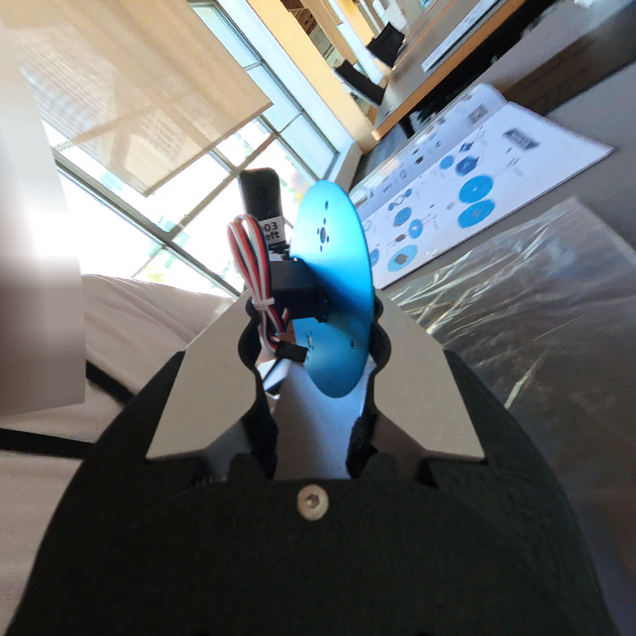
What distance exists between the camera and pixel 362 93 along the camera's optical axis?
1.207 meters

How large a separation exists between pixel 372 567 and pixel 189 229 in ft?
7.952

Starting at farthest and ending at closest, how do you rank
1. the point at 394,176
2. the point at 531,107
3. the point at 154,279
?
the point at 154,279
the point at 394,176
the point at 531,107

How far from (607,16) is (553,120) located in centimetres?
16.5

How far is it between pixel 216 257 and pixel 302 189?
1.851 meters

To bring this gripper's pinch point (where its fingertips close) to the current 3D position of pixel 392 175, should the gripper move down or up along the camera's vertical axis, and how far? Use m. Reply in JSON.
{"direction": "up", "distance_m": 0.225}

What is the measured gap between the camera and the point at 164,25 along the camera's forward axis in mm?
2346

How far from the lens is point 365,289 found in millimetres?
112

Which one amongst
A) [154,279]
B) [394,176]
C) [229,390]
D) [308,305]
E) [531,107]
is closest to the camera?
[229,390]

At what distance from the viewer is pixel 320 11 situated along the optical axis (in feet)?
13.178

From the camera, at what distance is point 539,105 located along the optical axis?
283mm

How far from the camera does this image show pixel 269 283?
117 mm

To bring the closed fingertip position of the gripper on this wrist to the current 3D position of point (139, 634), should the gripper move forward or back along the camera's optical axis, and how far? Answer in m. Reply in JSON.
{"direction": "back", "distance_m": 0.116}

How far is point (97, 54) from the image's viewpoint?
1.830 meters

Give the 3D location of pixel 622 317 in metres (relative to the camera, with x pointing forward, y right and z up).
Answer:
(0.129, 0.147, 0.000)

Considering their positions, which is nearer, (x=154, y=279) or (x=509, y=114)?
(x=509, y=114)

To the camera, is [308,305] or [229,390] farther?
[308,305]

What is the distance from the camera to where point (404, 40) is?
8.866 ft

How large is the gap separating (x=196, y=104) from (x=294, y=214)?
1320 mm

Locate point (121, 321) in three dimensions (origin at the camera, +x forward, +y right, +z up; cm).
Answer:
(35.3, -25.9, -0.5)

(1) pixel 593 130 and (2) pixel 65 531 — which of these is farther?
(1) pixel 593 130

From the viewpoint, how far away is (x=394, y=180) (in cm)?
43.8

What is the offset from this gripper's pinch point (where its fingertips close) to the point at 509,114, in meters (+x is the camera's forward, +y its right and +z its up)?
(0.160, 0.225, 0.223)

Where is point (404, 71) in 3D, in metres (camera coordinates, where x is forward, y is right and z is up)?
(1.212, 0.393, 1.118)

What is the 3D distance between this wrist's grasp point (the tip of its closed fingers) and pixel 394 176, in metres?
0.387

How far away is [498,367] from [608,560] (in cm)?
8.5

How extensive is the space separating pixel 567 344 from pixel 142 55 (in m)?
3.204
